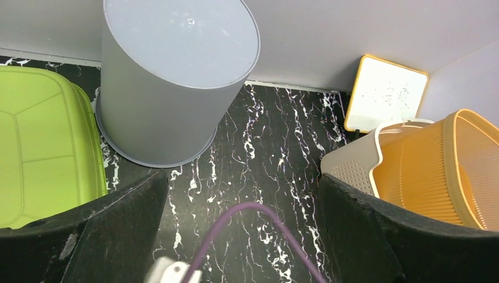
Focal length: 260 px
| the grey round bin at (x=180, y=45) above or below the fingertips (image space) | above |
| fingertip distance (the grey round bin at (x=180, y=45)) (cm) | 21.0 |
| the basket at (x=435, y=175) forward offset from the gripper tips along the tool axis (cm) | 15.1 |
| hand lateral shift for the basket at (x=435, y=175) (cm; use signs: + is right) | 32.1 |
